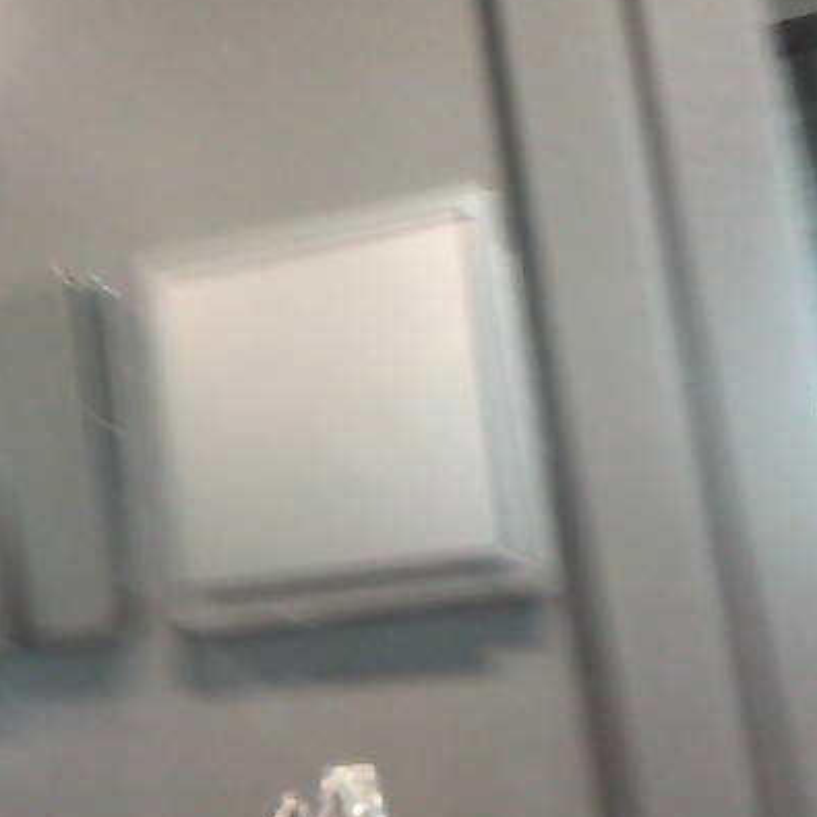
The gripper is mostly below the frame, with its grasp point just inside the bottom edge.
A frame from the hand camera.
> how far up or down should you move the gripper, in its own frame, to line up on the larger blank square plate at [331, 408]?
down: 0.9 inches
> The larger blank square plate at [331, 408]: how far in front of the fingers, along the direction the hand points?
roughly 4.9 inches
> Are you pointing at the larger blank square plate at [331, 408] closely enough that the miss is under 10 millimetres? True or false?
false
